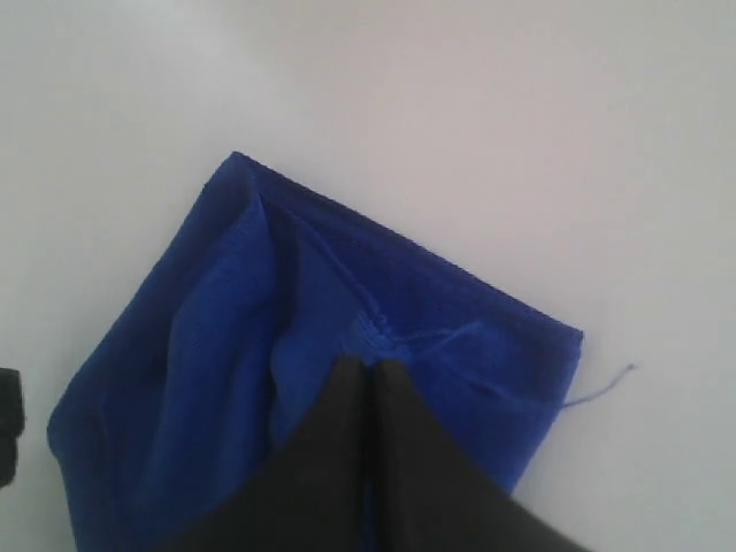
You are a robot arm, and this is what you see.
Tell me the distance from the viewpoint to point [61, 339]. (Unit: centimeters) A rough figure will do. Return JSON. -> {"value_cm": 27}
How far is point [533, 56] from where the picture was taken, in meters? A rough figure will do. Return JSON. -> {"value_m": 0.22}
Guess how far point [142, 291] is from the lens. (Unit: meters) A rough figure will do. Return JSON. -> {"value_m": 0.24}
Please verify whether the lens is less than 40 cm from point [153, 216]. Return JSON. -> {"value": true}
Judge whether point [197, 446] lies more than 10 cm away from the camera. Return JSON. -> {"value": true}
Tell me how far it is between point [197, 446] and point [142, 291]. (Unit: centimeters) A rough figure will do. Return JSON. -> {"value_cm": 7}
